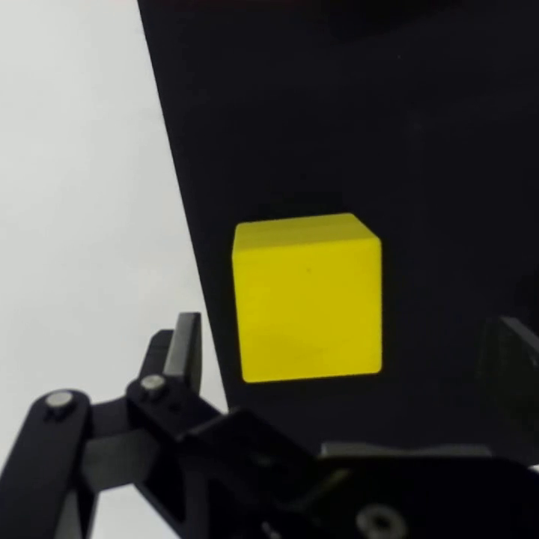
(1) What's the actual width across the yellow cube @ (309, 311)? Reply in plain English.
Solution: The span of the yellow cube @ (309, 311) from edge to edge is 5.1 cm.
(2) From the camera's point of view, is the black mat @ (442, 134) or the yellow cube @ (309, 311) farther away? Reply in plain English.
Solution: Of the yellow cube @ (309, 311) and the black mat @ (442, 134), the more distant from the viewpoint is the black mat.
